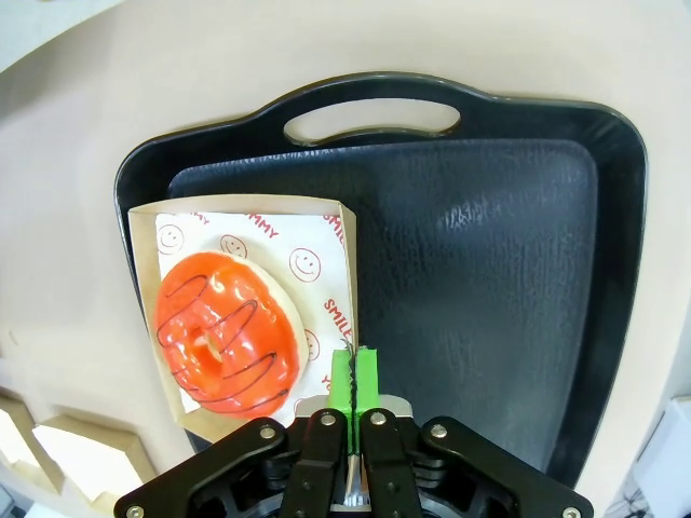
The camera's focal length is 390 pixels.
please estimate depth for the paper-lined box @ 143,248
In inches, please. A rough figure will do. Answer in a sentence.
From where the picture was taken, the paper-lined box @ 143,248 is about 8 inches away.
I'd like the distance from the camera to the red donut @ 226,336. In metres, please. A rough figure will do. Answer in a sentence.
In this image, the depth of the red donut @ 226,336 is roughly 0.18 metres.
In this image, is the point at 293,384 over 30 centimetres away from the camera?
no
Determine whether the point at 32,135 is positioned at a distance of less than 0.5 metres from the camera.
yes
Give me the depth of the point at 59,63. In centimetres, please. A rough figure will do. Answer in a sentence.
The distance between the lens and the point at 59,63 is 19 centimetres.
